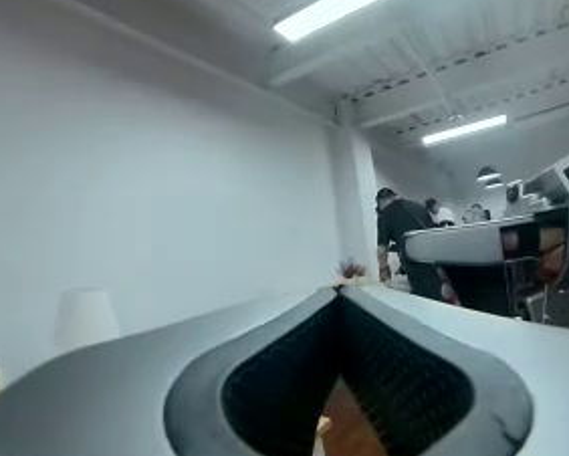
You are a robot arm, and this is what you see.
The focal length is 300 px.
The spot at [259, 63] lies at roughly 80.3 inches from the camera.
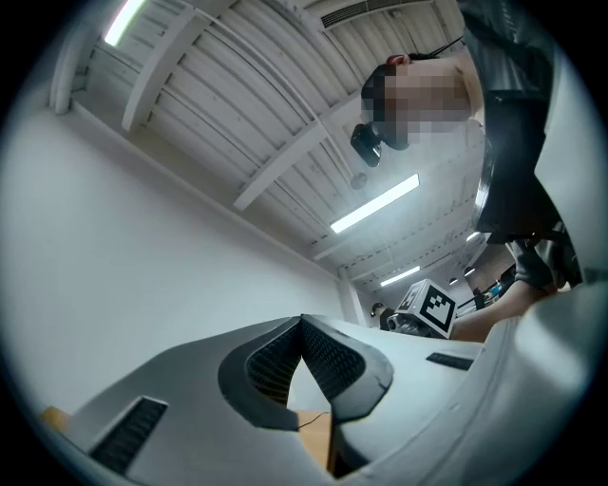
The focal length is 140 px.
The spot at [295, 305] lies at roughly 62.7 inches from the camera.
